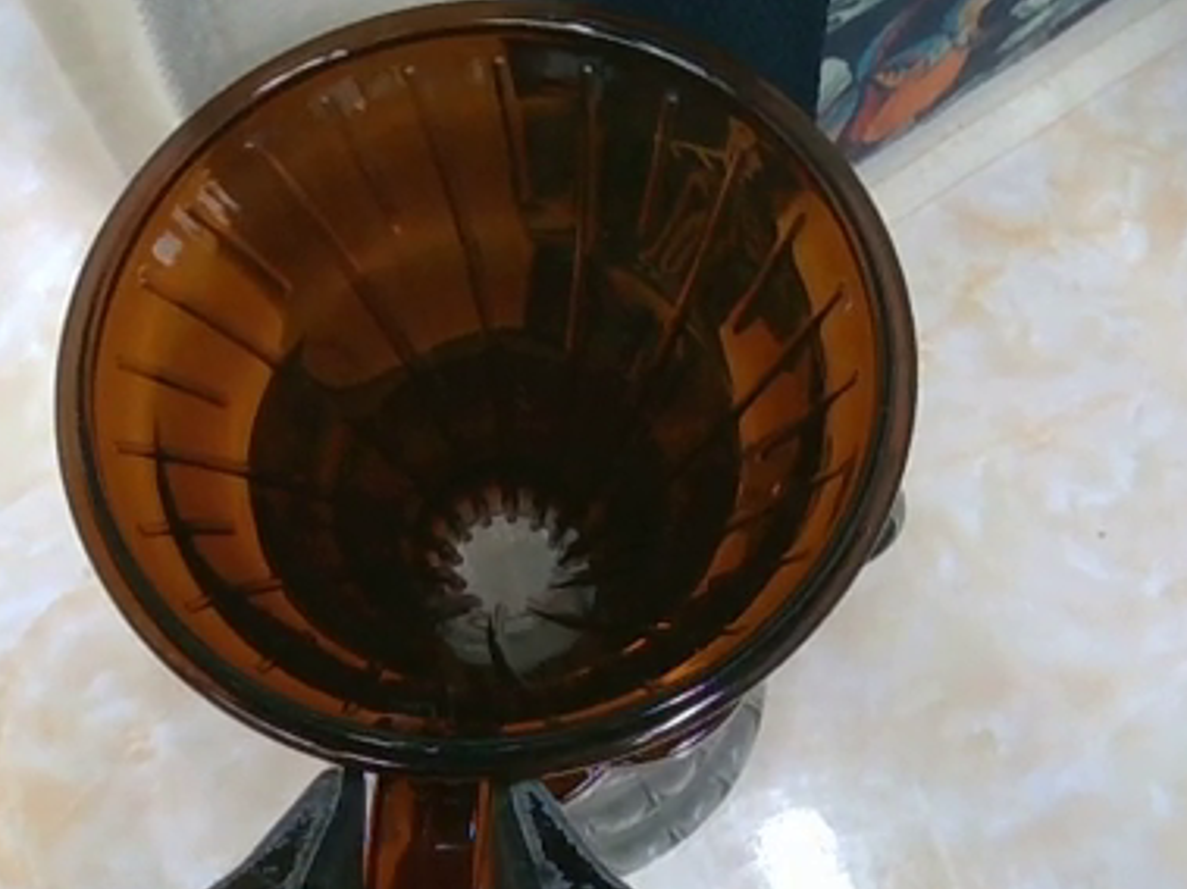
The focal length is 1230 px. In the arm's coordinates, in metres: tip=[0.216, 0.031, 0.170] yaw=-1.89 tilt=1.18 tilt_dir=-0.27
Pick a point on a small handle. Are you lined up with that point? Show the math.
Small handle: at (427, 834)
Spot straight below the gripper: (426, 793)
Offset right in the image ≈ 0.001 m
Offset up in the image ≈ -0.005 m
Image right, in the arm's axes = (cos(yaw), sin(yaw)) = (cos(-1.89), sin(-1.89)) = (-0.314, -0.949)
Image up, in the arm's axes = (-sin(yaw), cos(yaw)) = (0.949, -0.314)
Move = offset right · image right + offset up · image up = 0.001 · (-0.314, -0.949) + (-0.005) · (0.949, -0.314) = (-0.005, 0.001) m
Target = tip + move = (0.216, 0.031) + (-0.005, 0.001) = (0.211, 0.032) m
Length of the move = √((-0.005)² + 0.001²) = 0.005 m
Lined up (within 0.02 m)? 0.005 < 0.02, so yes
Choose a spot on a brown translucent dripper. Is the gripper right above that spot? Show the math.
Brown translucent dripper: at (490, 358)
Spot straight below the gripper: (426, 793)
Offset right in the image ≈ 0.005 m
Offset up in the image ≈ 0.077 m
Image right, in the arm's axes = (cos(yaw), sin(yaw)) = (cos(-1.89), sin(-1.89)) = (-0.314, -0.949)
Image up, in the arm's axes = (-sin(yaw), cos(yaw)) = (0.949, -0.314)
Move = offset right · image right + offset up · image up = 0.005 · (-0.314, -0.949) + 0.077 · (0.949, -0.314) = (0.072, -0.029) m
Target = tip + move = (0.216, 0.031) + (0.072, -0.029) = (0.288, 0.002) m
Length of the move = √(0.072² + (-0.029)²) = 0.078 m
Lined up (within 0.02 m)? 0.078 ≥ 0.02, so no
